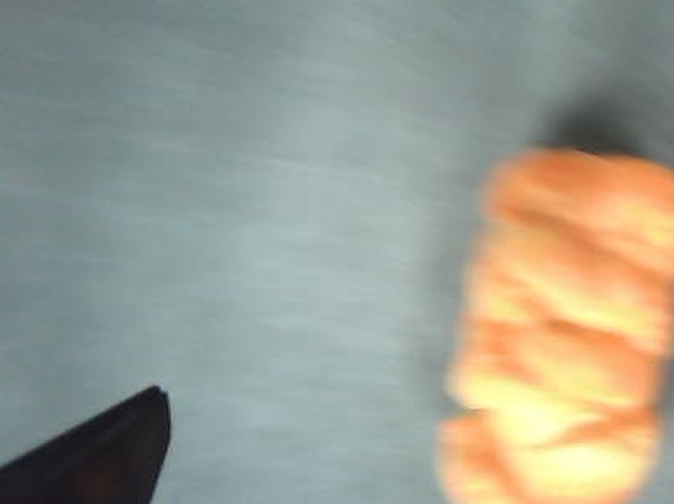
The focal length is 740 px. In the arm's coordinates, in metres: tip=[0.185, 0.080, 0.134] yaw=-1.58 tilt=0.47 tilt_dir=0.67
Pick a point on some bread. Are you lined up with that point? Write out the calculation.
Bread: at (574, 346)
Going straight down, the gripper lands at: (536, 334)
Offset right in the picture ≈ 0.011 m
Offset up in the picture ≈ -0.003 m
Picture right, in the arm's axes = (cos(yaw), sin(yaw)) = (cos(-1.58), sin(-1.58)) = (-0.009, -1.000)
Picture up, in the arm's axes = (-sin(yaw), cos(yaw)) = (1.000, -0.009)
Move = offset right * picture right + offset up * picture up = 0.011 * (-0.009, -1.000) + (-0.003) * (1.000, -0.009) = (-0.003, -0.011) m
Target = tip + move = (0.185, 0.080) + (-0.003, -0.011) = (0.182, 0.069) m
Length of the move = sqrt((-0.003)^2 + (-0.011)^2) = 0.011 m
Lined up (within 0.02 m)? 0.011 < 0.02, so yes
